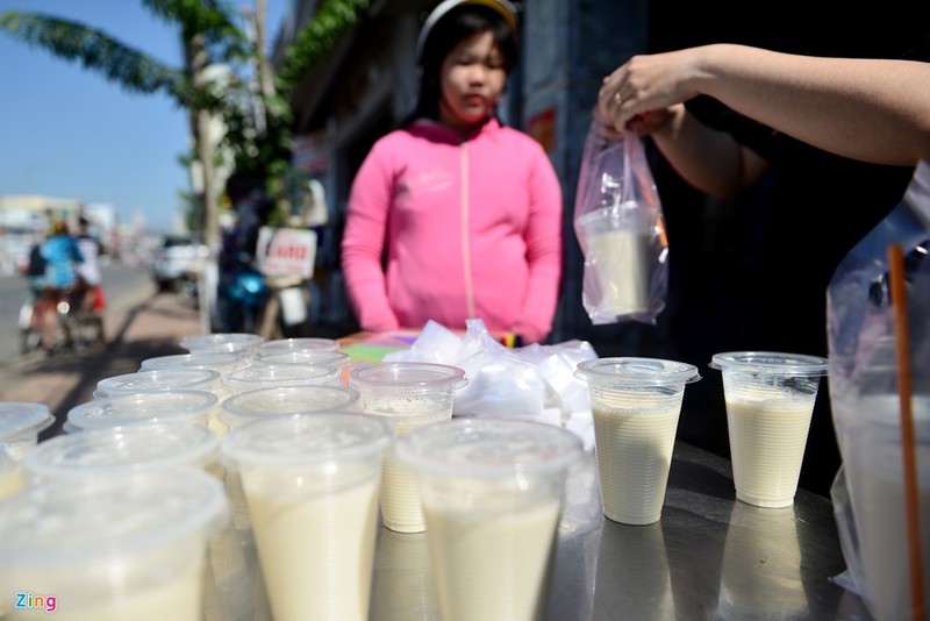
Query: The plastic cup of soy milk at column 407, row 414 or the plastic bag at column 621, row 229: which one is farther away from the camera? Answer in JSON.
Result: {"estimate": "plastic bag"}
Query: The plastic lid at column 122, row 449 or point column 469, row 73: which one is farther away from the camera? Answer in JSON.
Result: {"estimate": "point column 469, row 73"}
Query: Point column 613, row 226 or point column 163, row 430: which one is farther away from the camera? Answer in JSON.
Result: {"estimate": "point column 613, row 226"}
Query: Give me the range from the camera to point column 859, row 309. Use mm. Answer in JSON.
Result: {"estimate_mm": 368}
